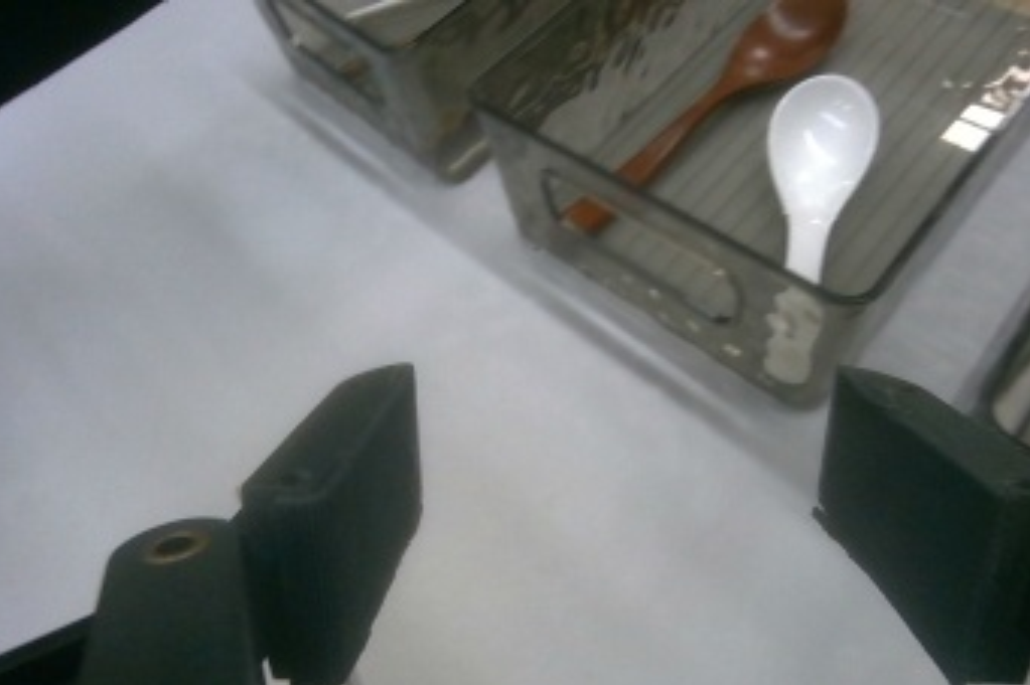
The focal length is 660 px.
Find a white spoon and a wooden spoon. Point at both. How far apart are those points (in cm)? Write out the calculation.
White spoon: at (826, 125), depth ~ 27.0 cm
Wooden spoon: at (789, 34), depth ~ 29.3 cm
Difference across the image ~ 5.0 cm
Depth difference = 29.3 - 27.0 = 2.3 cm
Total distance = sqrt(difference across the image**2 + depth difference**2) = sqrt(5.0**2 + 2.3**2) = 5.5 cm
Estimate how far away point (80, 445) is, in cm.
28.0
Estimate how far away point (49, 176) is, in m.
0.365
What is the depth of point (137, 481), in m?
0.268
